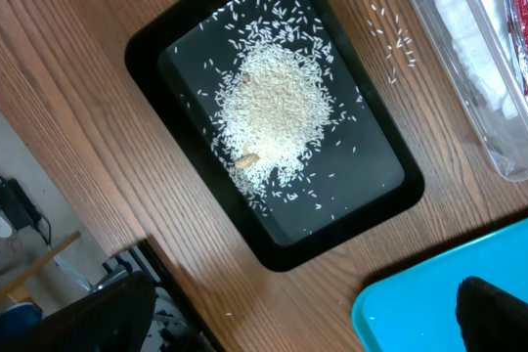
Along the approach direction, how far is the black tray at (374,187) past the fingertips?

23.6 cm

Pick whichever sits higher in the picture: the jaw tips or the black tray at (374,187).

the black tray at (374,187)

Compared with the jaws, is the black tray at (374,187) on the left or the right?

right

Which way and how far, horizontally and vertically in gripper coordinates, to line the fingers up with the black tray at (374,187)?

right by 7.3 cm and down by 9.0 cm

